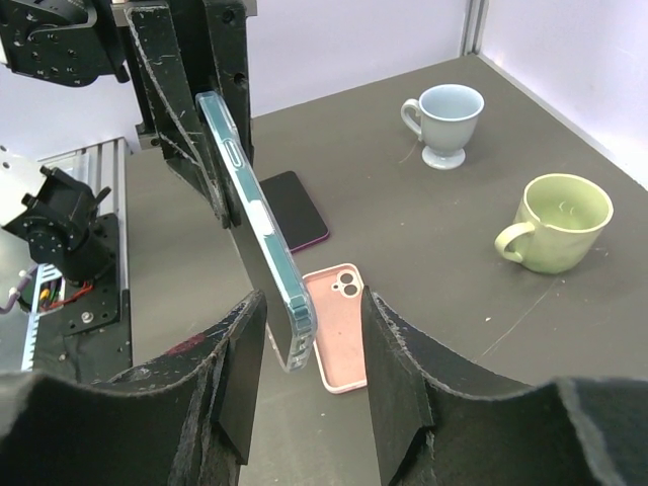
distance from camera to pixel (167,256)?
[A] 21.9 inches
[B] 64.0 inches
[C] 12.8 inches
[D] 37.4 inches
A
What distance is pixel (320,135) from the camera at?
[A] 26.9 inches
[B] 38.7 inches
[C] 55.7 inches
A
Work out whether pixel (307,249) or pixel (333,51) is the more distant one.
[A] pixel (333,51)
[B] pixel (307,249)
A
